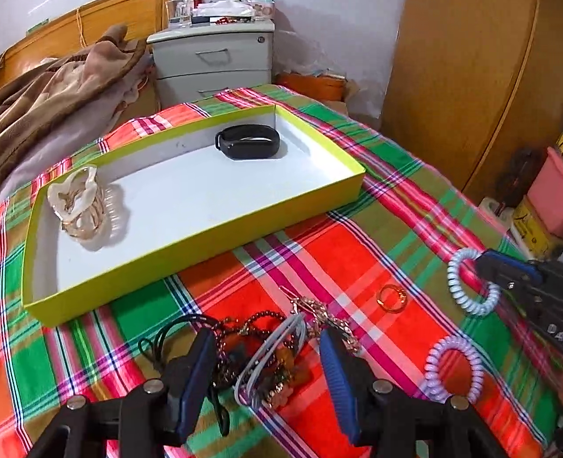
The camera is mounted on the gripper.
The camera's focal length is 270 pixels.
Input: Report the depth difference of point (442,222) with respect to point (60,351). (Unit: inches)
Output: 4.3 inches
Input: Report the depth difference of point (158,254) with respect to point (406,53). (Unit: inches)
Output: -31.6 inches
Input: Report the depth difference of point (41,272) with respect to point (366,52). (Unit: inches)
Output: -37.3 inches
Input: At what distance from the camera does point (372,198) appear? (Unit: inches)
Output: 9.6 inches
